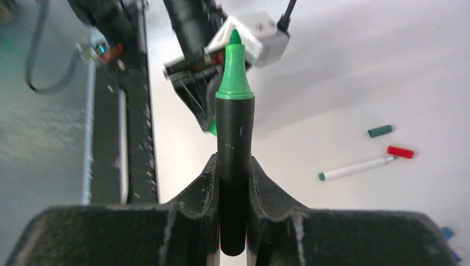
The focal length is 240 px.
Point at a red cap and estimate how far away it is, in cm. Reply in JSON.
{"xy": [400, 152], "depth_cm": 33.3}
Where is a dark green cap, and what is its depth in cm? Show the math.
Position in the image: (379, 131)
Opposite edges: (368, 134), (392, 127)
Apparent size = sqrt((392 - 368)^2 + (134 - 127)^2) = 25 px
Actual size ≈ 3.6 cm
Distance from the camera = focal length * actual size / apparent size = 240 * 3.6 / 25 = 34.6 cm
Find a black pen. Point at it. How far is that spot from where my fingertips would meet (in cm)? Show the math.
Where the fingertips would meet: at (234, 160), depth ≈ 14.9 cm
Black pen: at (234, 138), depth ≈ 9.4 cm
Ahead = object depth - fingertip depth = 9.4 - 14.9 = -5.5 cm
Right of the fingertips ≈ 0.1 cm
Down from the fingertips ≈ -1.5 cm
Straight-line distance = sqrt(ahead^2 + right^2 + down^2) = sqrt((-5.5)^2 + 0.1^2 + (-1.5)^2) = 5.7 cm
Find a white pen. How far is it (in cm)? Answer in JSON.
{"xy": [354, 167], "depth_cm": 34.0}
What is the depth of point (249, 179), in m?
0.105
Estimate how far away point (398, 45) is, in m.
0.404
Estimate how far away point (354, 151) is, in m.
0.352
